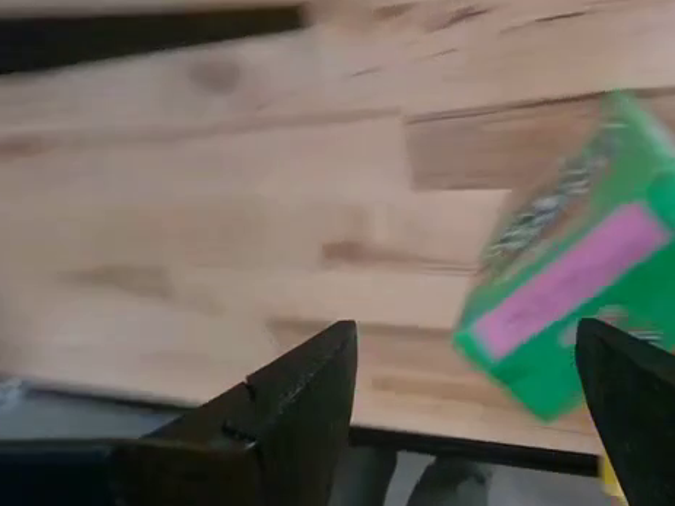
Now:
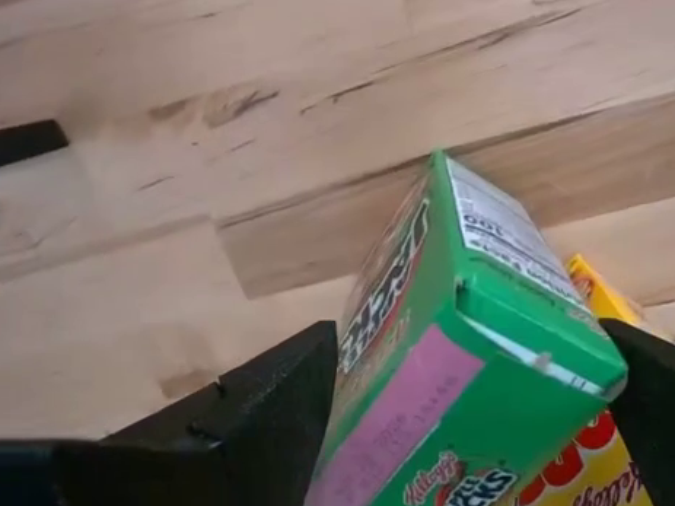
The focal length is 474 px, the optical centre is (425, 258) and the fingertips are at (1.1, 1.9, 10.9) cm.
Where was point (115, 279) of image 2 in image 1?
[311, 150]
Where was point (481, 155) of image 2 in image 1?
[666, 102]
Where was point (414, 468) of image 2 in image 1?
[575, 316]
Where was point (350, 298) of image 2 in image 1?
[501, 208]
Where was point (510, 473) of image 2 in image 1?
[661, 337]
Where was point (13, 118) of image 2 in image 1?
out of view
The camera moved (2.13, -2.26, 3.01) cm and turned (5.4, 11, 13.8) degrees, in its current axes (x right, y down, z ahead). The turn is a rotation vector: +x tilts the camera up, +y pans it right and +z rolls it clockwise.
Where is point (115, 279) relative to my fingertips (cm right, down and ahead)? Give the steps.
In image 1: (311, 150)
Lens distortion: small
With the camera's turn undone = (311, 150) rotated by (-5.4, -11, -13.8) degrees = (193, 233)
Disparity in x = 193 - 115 = 78 px
Pixels from centre = 193 - 425 = -232 px
Depth = (focal length × move right - pixels from centre × move ahead) / disparity = (474 × 2.13 - (-232) × 3.01) / 78 = (1009.62 - (-698.32)) / 78 = 1707.94 / 78 = 21.9 cm
Right of the camera ≈ -14.5 cm
Down from the camera ≈ 1.0 cm
Offset = (right, down, depth) - fingertips = (-14.5, 1.0, 21.9) - (1.1, 1.9, 10.9) = (-15.6, -0.9, 11.0) cm
Is that point where the fingertips would close? no
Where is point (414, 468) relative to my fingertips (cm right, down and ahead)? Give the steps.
In image 1: (575, 316)
Lens distortion: small
With the camera's turn undone = (575, 316) rotated by (-5.4, -11, -13.8) degrees = (496, 332)
Disparity in y = 332 - 468 = -136 px
Pixels from centre = 332 - 258 = 74 px
Depth = (focal length × move down - pixels from centre × move ahead) / disparity = (474 × (-2.26) - 74 × 3.01) / (-136) = (-1071.24 - 222.74) / (-136) = -1293.98 / (-136) = 9.5 cm
Right of the camera = (x - centre x) × depth / focal length = (414 - 425) × 9.5 / 474 = -0.2 cm
Down from the camera = (y - centre y) × depth / focal length = (468 - 258) × 9.5 / 474 = 4.2 cm
Offset = (right, down, depth) - fingertips = (-0.2, 4.2, 9.5) - (1.1, 1.9, 10.9) = (-1.3, 2.3, -1.4) cm
Is that point where the fingertips would close? maybe
